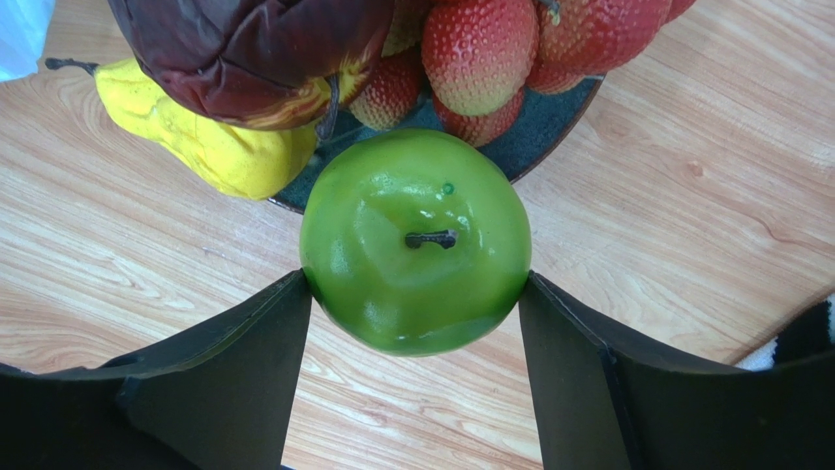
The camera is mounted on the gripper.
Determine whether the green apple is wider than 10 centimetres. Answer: No
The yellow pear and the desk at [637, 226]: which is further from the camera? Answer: The desk
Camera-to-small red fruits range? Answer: Approx. 11.9 centimetres
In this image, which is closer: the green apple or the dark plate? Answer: The green apple
